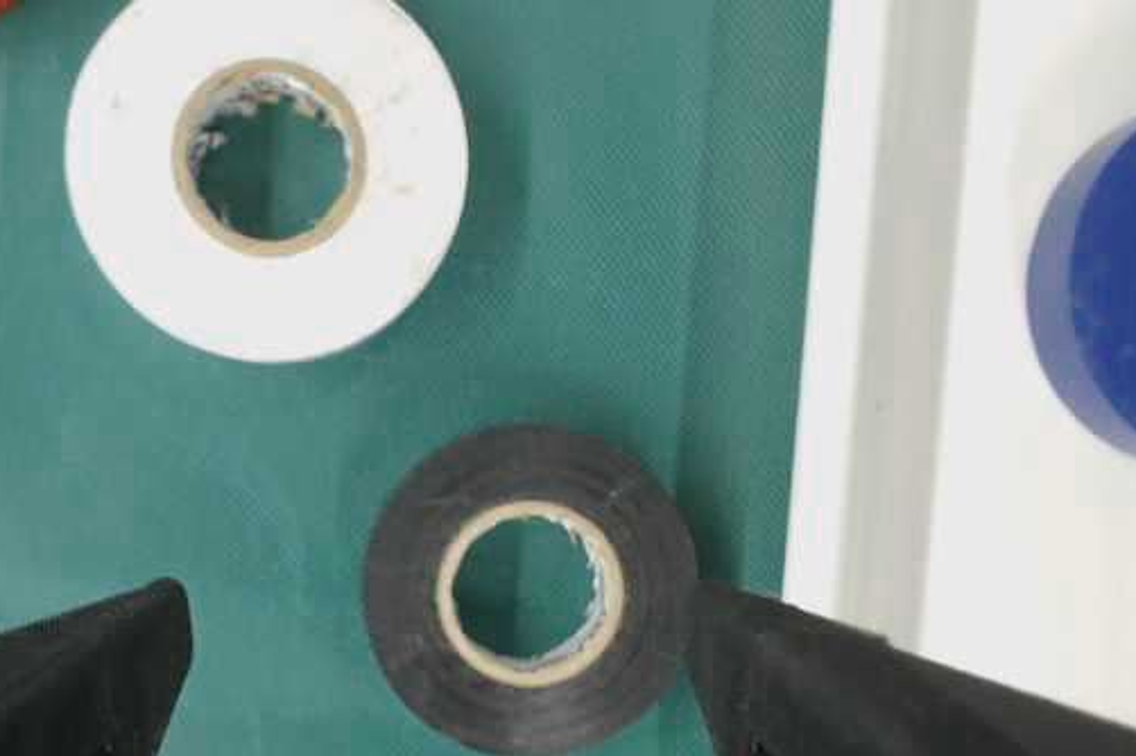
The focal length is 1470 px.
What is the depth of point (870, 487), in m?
0.300
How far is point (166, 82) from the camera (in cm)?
26.6
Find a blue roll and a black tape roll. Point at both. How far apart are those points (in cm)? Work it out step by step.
Blue roll: at (1105, 293), depth ≈ 27.9 cm
Black tape roll: at (557, 702), depth ≈ 28.6 cm
Offset in the image plane ≈ 13.0 cm
Depth offset = 28.6 - 27.9 = 0.7 cm
Total distance = √(offset in the image plane² + depth offset²) = √(13.0² + 0.7²) = 13.0 cm
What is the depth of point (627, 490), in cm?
28.1
